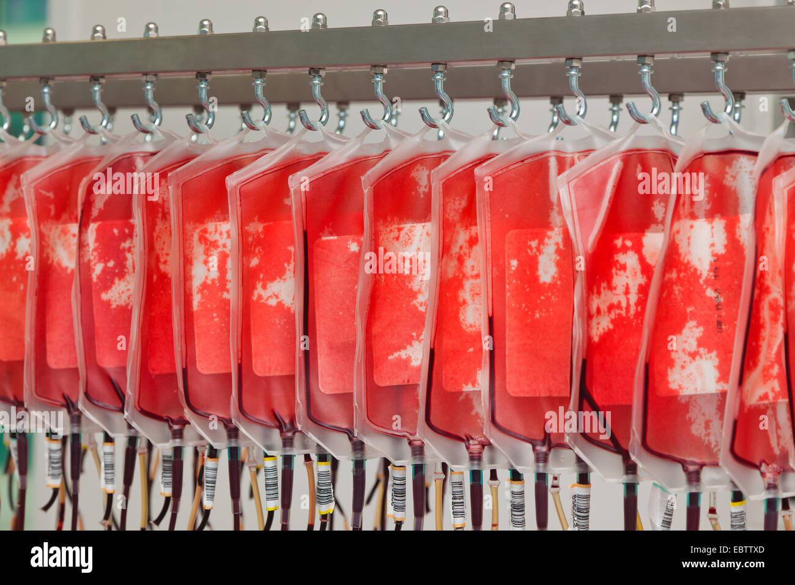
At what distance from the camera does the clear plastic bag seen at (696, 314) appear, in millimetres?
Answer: 569 mm
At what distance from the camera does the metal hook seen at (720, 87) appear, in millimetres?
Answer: 578 mm
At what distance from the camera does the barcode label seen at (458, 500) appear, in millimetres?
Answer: 637 mm
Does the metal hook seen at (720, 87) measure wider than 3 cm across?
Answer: no
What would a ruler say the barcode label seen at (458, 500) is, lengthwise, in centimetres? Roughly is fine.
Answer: 3 cm
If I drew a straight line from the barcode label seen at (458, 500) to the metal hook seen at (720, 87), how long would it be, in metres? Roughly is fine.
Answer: 0.27 m
